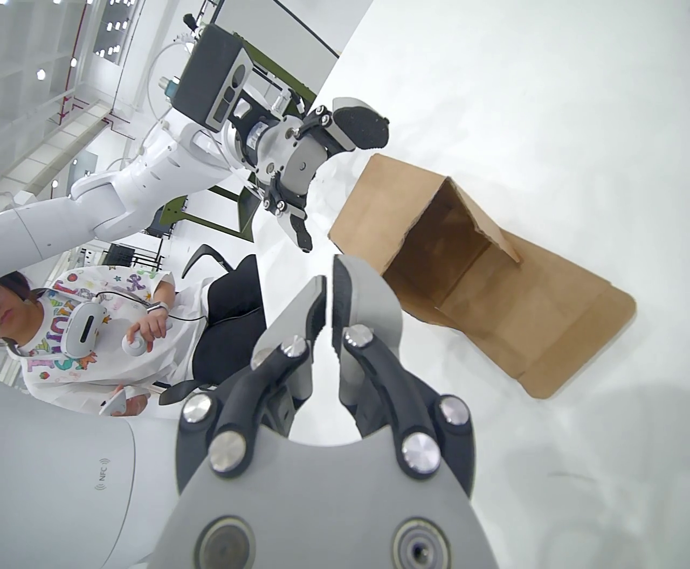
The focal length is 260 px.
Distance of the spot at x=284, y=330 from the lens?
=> I'd estimate 9.1 cm.
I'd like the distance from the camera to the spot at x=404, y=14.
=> Roughly 36.0 cm from the viewpoint.
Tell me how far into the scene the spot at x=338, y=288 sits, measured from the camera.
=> That's 10.8 cm.
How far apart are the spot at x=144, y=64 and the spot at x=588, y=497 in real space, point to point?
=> They're about 666.8 cm apart.
